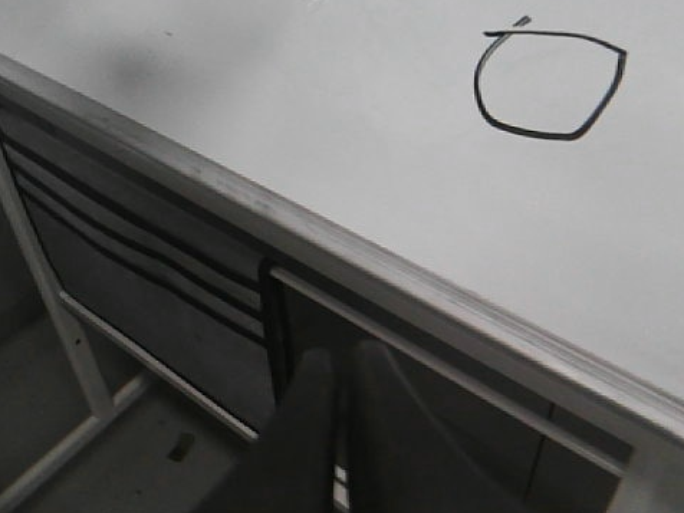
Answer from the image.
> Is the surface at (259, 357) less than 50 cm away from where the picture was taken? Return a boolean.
false
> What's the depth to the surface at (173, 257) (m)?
0.677
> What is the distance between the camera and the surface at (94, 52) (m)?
0.556
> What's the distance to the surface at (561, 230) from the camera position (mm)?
380
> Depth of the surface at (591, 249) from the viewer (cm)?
37.3
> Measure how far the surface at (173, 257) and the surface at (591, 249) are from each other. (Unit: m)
0.423
